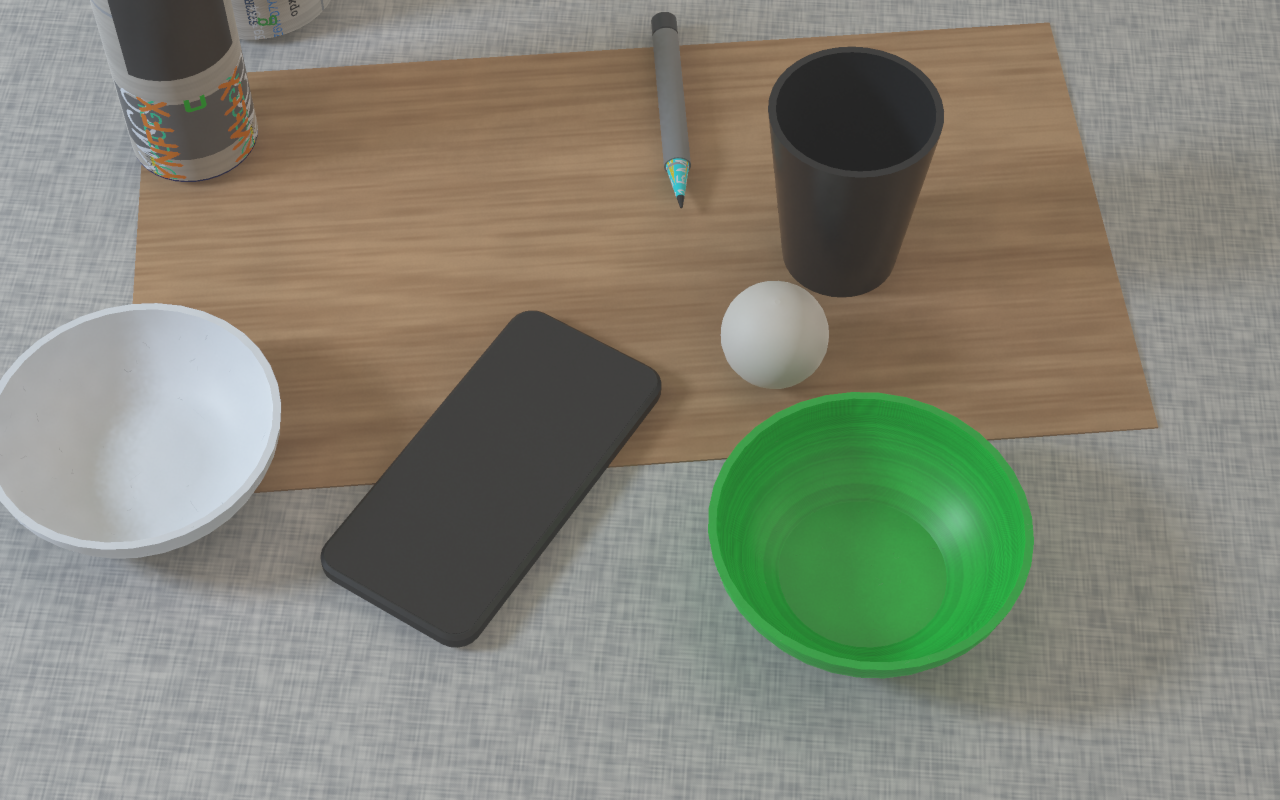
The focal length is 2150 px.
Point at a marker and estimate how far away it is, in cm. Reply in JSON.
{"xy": [671, 101], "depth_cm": 91.3}
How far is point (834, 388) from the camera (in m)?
0.842
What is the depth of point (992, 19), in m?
0.958
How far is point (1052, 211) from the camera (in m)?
0.893
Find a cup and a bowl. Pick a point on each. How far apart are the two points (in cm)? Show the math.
Cup: pixel (849, 132), depth ≈ 85.8 cm
Bowl: pixel (870, 534), depth ≈ 80.0 cm
Offset across the image ≈ 15.7 cm
Depth offset = 85.8 − 80.0 = 5.8 cm
Total distance = √(offset across the image² + depth offset²) = √(15.7² + 5.8²) = 16.7 cm
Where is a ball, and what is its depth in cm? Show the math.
Pixel: (774, 334)
Edge pixels: (721, 335), (828, 335)
Span in pixels = 828 − 721 = 107 px
Real span ≈ 4.1 cm
Distance = focal length × real span / span in pixels = 2150 × 4.1 / 107 = 82.4 cm
